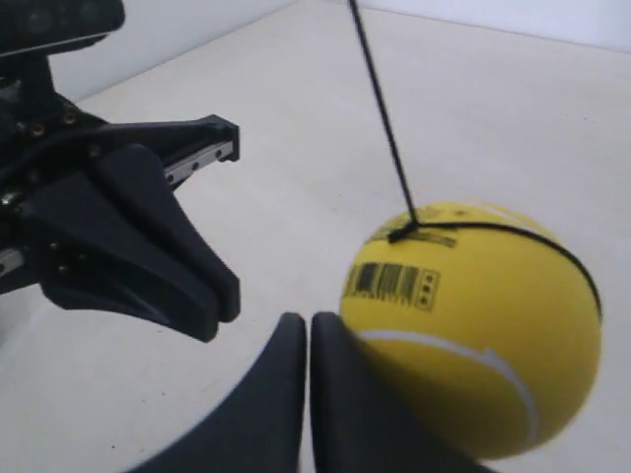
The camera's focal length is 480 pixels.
Q: Depth to the spot at <355, 194>, please. [millimeters]
A: 462
Q: Depth to the spot at <461, 198>, please. [millimeters]
A: 425
Q: Depth to the spot at <251, 391>, please. [millimeters]
A: 80
Q: Depth to the spot at <49, 250>, please. [millimeters]
A: 163
